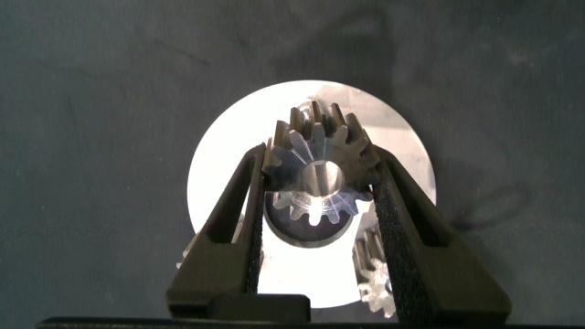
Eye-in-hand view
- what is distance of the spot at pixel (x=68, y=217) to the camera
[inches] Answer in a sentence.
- The distance from the camera to the spot at pixel (x=68, y=217) is 7.4in.
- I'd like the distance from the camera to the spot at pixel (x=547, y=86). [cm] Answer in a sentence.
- The camera is separated from the spot at pixel (x=547, y=86) by 14.9cm.
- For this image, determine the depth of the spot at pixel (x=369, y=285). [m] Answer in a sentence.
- Seen from the camera, the spot at pixel (x=369, y=285) lies at a depth of 0.151m.
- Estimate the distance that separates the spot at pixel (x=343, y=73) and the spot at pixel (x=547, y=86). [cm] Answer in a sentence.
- The direct distance between the spot at pixel (x=343, y=73) and the spot at pixel (x=547, y=86) works out to 10.4cm.
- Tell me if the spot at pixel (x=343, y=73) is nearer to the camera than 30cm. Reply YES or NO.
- YES
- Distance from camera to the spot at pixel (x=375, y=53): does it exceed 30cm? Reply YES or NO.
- NO
